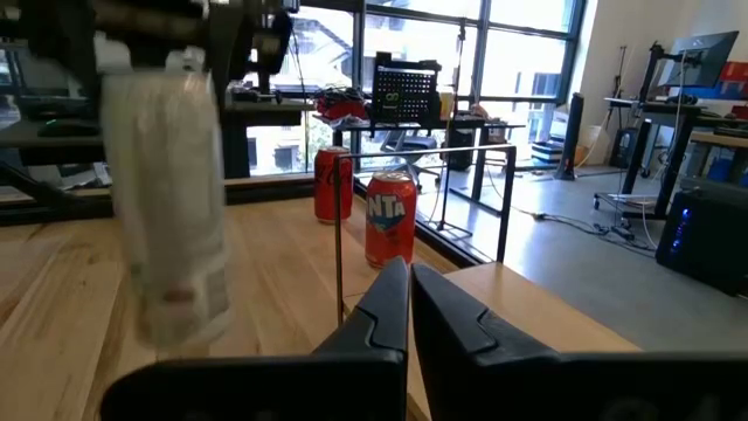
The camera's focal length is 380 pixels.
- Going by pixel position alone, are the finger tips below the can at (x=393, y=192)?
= Yes.
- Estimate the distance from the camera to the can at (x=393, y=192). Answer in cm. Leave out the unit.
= 47.0
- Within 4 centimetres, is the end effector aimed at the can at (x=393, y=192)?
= No.
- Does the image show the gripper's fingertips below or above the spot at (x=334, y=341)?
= Above.
